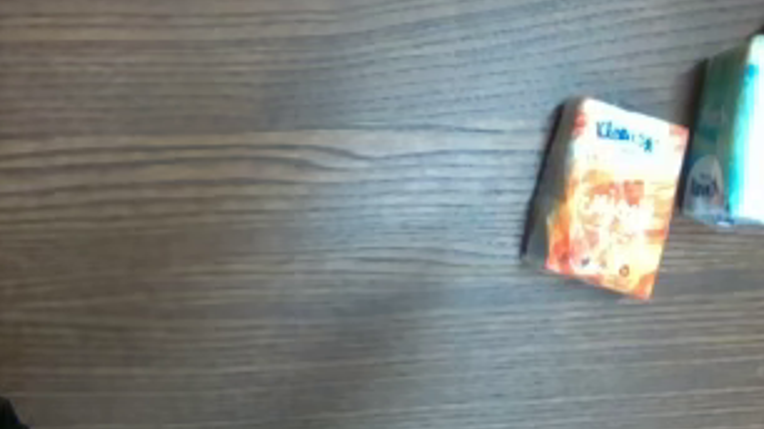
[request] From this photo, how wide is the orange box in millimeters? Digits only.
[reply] 55
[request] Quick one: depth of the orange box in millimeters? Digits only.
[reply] 335
